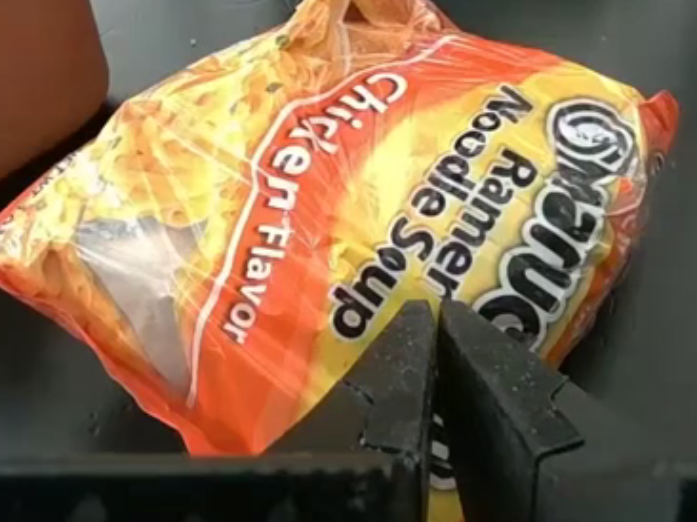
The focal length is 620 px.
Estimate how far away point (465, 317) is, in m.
0.097
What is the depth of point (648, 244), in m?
0.157
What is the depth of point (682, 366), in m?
0.133
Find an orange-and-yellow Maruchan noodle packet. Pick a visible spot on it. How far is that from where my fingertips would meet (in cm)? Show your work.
Where the fingertips would meet: at (436, 328), depth ≈ 11.0 cm
Orange-and-yellow Maruchan noodle packet: at (379, 160), depth ≈ 12.1 cm
Forward = object depth − fingertip depth = 12.1 − 11.0 = 1.1 cm
Right of the fingertips ≈ -1.0 cm
Down from the fingertips ≈ -3.1 cm
Straight-line distance = √(forward² + right² + down²) = √(1.1² + (-1.0)² + (-3.1)²) = 3.4 cm
